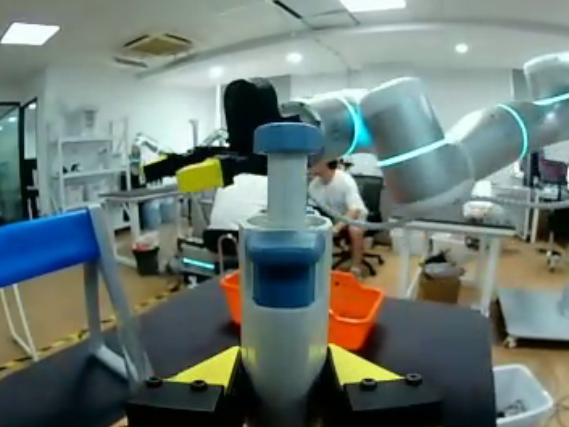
Which has the larger distance to the camera, the pipette located at (282, 335) or pixel (31, 92)? Answer: pixel (31, 92)
Guess how far pixel (203, 50) is from the lens. (in meters) Just the number. Answer: 4.37
distance pixel (31, 92) and the pipette located at (282, 335)
(in meters) Just the number. Answer: 5.83
